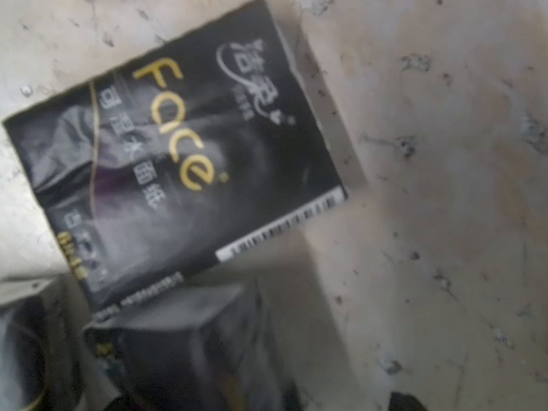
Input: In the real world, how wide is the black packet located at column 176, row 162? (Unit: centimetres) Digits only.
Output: 5.9
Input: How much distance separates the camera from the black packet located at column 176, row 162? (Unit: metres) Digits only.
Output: 0.077
